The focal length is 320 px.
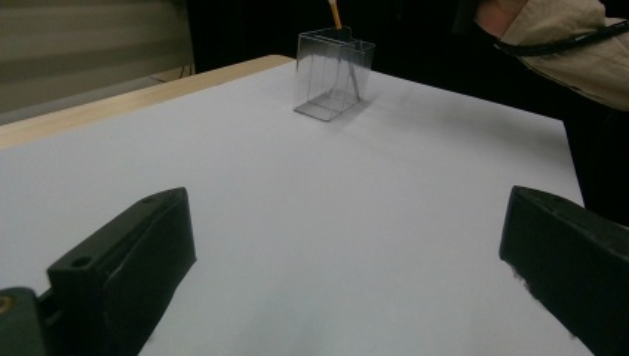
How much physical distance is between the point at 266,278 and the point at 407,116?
360mm

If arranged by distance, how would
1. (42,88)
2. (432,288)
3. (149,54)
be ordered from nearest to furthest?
(432,288)
(42,88)
(149,54)

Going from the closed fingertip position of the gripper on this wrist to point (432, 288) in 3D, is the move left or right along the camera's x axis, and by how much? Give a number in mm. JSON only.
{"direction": "right", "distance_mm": 74}

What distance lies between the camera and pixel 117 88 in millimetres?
1541

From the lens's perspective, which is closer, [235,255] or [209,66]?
[235,255]

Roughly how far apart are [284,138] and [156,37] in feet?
5.202

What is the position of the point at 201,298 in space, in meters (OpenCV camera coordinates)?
(-0.070, 0.074, 0.198)

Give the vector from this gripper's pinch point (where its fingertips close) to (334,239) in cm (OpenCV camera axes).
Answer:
(0.6, 4.1, 14.2)

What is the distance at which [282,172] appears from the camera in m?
0.325

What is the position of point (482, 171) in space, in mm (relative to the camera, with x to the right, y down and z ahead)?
(198, -8, 378)

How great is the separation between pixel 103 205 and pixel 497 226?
1.117 ft

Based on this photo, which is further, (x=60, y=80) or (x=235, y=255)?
(x=60, y=80)

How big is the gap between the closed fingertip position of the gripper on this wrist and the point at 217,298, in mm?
130

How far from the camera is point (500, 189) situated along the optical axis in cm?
35.0

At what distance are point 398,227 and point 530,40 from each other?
0.316 m

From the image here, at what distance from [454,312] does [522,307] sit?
0.177 feet

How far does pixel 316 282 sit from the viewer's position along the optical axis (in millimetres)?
219

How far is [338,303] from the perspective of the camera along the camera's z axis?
20.9 cm

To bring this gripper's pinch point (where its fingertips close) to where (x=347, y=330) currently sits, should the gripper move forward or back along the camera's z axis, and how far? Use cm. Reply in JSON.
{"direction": "forward", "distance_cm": 8.1}

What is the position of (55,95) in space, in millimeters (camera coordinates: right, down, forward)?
(-1074, -343, 1323)

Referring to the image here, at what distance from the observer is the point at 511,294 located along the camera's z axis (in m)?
0.233

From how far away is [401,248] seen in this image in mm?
256

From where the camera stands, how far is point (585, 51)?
380mm

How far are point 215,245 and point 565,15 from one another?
461 mm

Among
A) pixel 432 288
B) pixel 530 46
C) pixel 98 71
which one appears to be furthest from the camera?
pixel 98 71

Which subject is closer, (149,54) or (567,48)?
(567,48)

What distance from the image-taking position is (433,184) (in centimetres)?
34.1
